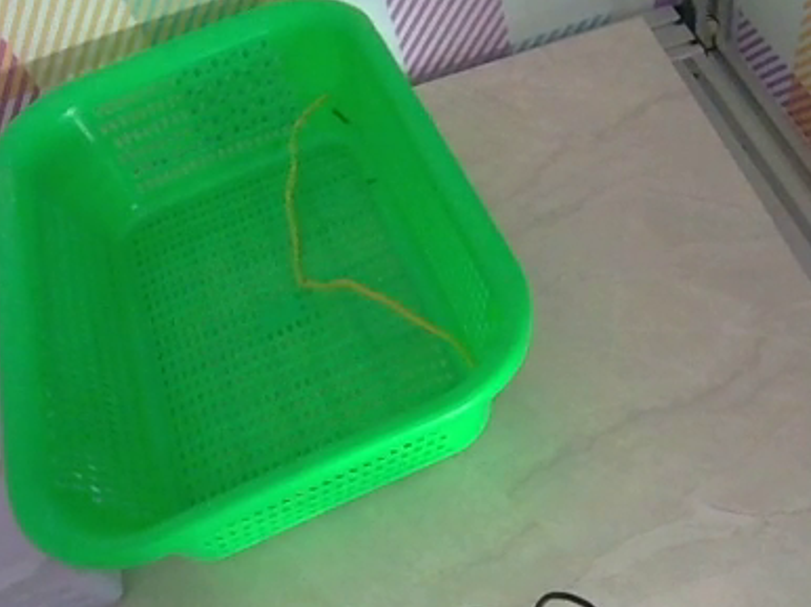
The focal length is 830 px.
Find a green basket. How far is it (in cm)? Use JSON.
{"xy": [198, 400], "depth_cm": 51.2}
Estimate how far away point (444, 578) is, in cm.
43.0
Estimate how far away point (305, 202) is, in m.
0.592
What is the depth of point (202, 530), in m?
0.362
